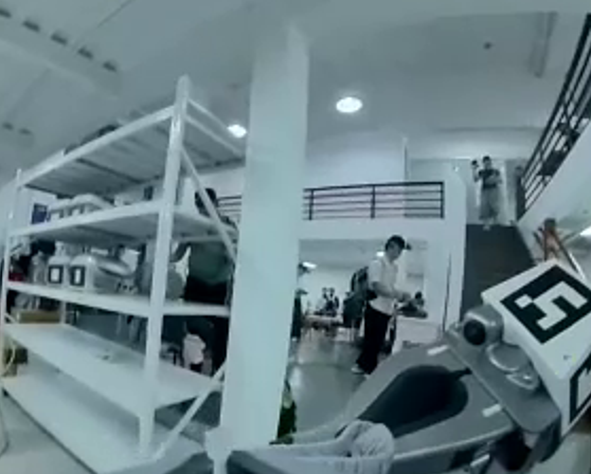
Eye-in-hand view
Prompt: Say the depth of the point at 98,117.
Response: Approximately 2.92 meters.

Prompt: Of the point at 56,400 and the point at 168,225, which is a longer way from the camera?
Response: The point at 56,400 is the more distant one.

Prompt: Which is closest to the camera between the point at 272,231 and the point at 202,339?
Response: The closer one is the point at 272,231.

Prompt: Need depth of the point at 155,293 from the camera.
Response: Roughly 1.11 meters from the viewpoint.

Prompt: how far away is the point at 187,428 from the camera in this shot
Response: Roughly 1.61 meters from the viewpoint.

Prompt: If you measured straight from the point at 56,400 to the point at 155,293 with a ruler, what would you get?
Response: 1.58 meters or so.

Prompt: Give me the direct distance from the point at 187,428 to the point at 98,117.
Response: Roughly 3.14 meters in a straight line.

